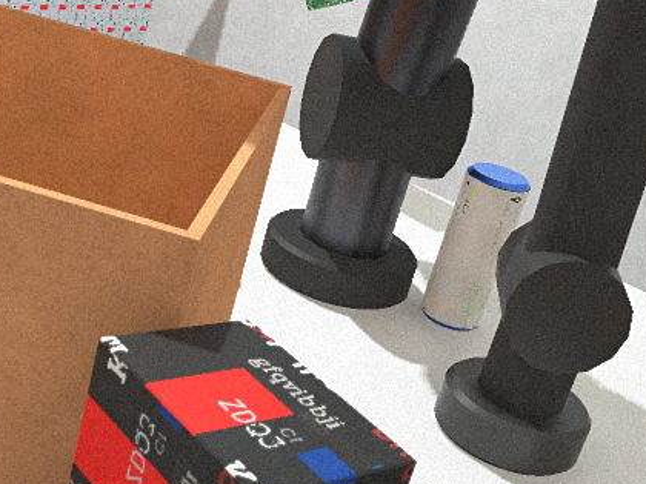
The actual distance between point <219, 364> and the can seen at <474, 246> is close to 54.5 cm.
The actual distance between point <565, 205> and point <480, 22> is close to 224.3 cm.
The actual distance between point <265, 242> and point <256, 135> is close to 41.6 cm.
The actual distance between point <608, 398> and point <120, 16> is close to 205.1 cm.
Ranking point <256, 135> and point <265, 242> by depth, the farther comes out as point <265, 242>.
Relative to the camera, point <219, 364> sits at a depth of 39.9 cm.
